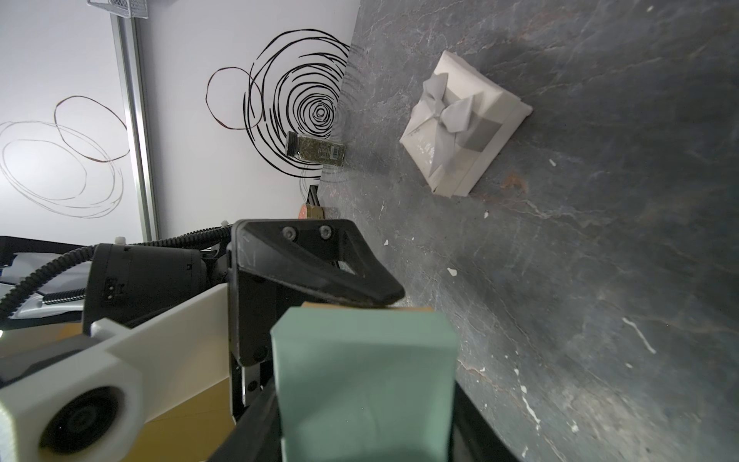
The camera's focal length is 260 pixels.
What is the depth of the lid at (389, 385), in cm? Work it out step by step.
Physical span ~ 4.8 cm
Opposite edges: (275, 385), (455, 385)
Span in pixels = 455 - 275 = 180 px
Depth = focal length * physical span / span in pixels = 260 * 4.8 / 180 = 6.9 cm
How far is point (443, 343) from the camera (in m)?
0.066
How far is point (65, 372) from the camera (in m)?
0.089
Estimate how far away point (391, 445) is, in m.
0.070
